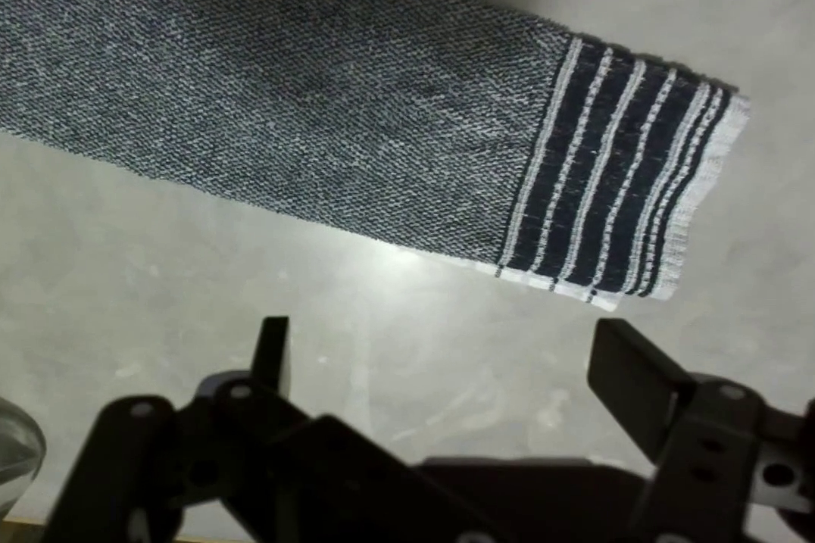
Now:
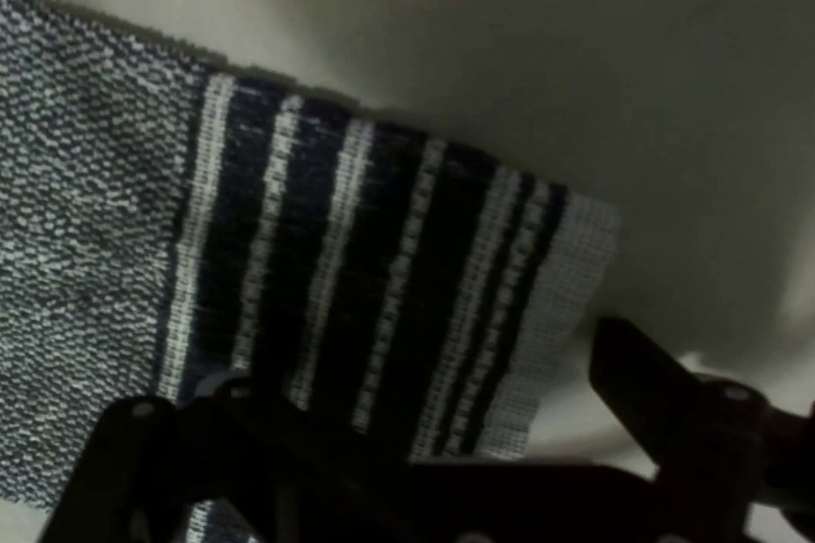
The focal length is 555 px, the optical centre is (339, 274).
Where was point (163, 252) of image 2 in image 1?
[536, 123]
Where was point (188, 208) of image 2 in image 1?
[550, 102]
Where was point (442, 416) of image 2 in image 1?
[657, 200]
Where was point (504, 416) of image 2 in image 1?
[686, 198]
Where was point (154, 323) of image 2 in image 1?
[525, 158]
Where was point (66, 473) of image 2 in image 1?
[467, 236]
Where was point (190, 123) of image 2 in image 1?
[559, 61]
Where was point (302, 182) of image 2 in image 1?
[609, 88]
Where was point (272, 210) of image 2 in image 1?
[589, 102]
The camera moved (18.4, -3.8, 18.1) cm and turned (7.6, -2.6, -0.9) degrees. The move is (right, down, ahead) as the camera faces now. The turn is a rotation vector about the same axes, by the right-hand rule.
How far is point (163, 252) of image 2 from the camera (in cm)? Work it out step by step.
Same point in image 1: (536, 123)
Lens distortion: small
Corrected for the turn = (536, 123) rotated by (-7.6, 2.6, 0.9) degrees = (561, 201)
Shift in x = 561 − 163 = 398 px
Pixels from centre = 561 − 339 = 222 px
Depth = (focal length × move right − pixels from centre × move ahead) / shift = (555 × 18.4 − 222 × 18.1) / 398 = (10212 − 4018.2) / 398 = 6193.8 / 398 = 15.6 cm
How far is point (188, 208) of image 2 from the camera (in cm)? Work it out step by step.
Same point in image 1: (550, 102)
Lens distortion: small
Corrected for the turn = (550, 102) rotated by (-7.6, 2.6, 0.9) degrees = (574, 181)
Shift in x = 574 − 188 = 386 px
Pixels from centre = 574 − 339 = 235 px
Depth = (focal length × move right − pixels from centre × move ahead) / shift = (555 × 18.4 − 235 × 18.1) / 386 = (10212 − 4253.5) / 386 = 5958.5 / 386 = 15.4 cm
